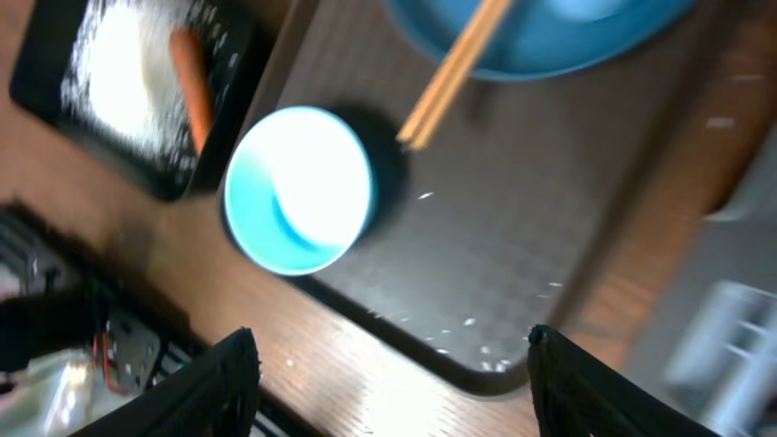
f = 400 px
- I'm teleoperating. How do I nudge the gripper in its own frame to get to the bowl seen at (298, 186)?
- 76mm left / 46mm down / 246mm forward
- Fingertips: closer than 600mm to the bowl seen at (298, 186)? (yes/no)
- Yes
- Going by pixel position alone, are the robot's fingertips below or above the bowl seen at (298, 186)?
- Below
